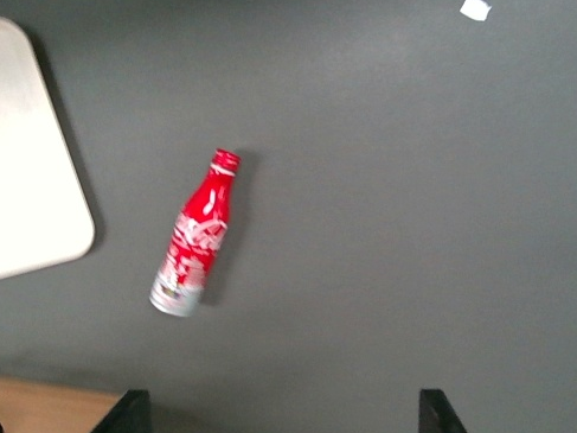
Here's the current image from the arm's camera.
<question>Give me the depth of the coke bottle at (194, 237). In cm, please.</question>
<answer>48.3 centimetres.</answer>
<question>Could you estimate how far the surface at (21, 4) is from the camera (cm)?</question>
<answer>51.2 centimetres.</answer>
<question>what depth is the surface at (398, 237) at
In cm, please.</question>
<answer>52.4 centimetres.</answer>
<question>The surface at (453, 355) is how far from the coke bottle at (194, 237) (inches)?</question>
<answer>13.3 inches.</answer>
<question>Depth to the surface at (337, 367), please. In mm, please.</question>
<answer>548 millimetres.</answer>
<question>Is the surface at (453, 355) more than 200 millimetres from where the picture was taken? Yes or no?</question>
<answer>Yes.</answer>
